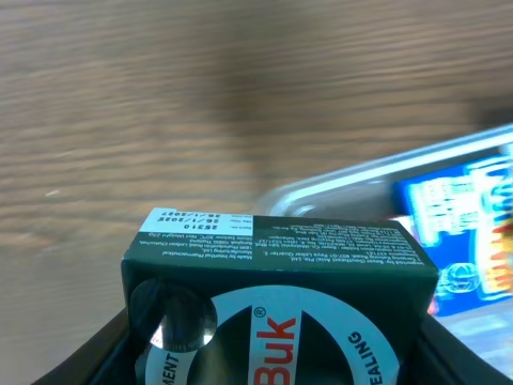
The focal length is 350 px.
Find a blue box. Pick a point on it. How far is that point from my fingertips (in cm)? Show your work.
Where the fingertips would meet: at (255, 315), depth ≈ 9.5 cm
Blue box: at (456, 199), depth ≈ 24.3 cm
Forward = object depth - fingertip depth = 24.3 - 9.5 = 14.8 cm
Right of the fingertips ≈ 14.0 cm
Down from the fingertips ≈ -2.9 cm
Straight-line distance = √(forward² + right² + down²) = √(14.8² + 14.0² + (-2.9)²) = 20.6 cm
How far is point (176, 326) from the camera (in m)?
0.068
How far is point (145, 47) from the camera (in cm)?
28.2
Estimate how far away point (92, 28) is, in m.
0.282
